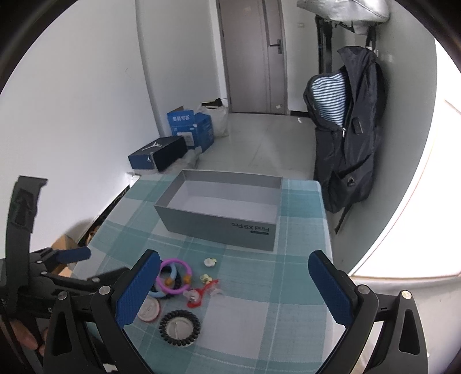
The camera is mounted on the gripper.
Within the frame, could more equal-width items be lined up side by side to the right of the dark backpack at [345, 100] than to its left?
no
If air were blown at the dark backpack at [345, 100] from the outside inward toward the photo's middle, which way would the dark backpack at [345, 100] be pushed, left or right?
left
